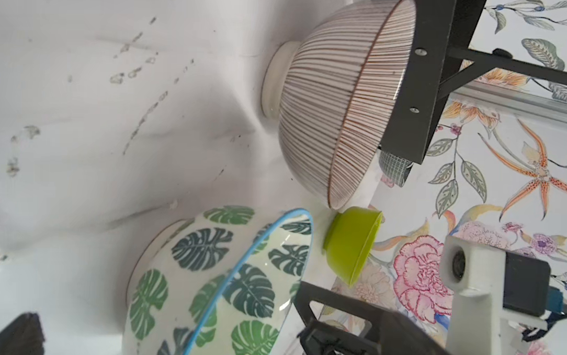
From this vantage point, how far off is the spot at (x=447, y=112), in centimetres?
The camera is 94.6cm from the spot at (x=447, y=112).

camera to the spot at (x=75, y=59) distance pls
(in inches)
Somewhere near 3.7in.

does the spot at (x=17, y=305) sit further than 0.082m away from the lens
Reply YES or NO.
YES.

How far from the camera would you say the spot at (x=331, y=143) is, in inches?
It's about 6.4in away.

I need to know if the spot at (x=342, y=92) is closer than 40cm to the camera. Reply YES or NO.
YES.

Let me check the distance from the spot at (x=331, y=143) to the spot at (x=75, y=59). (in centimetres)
It's about 10.9cm.

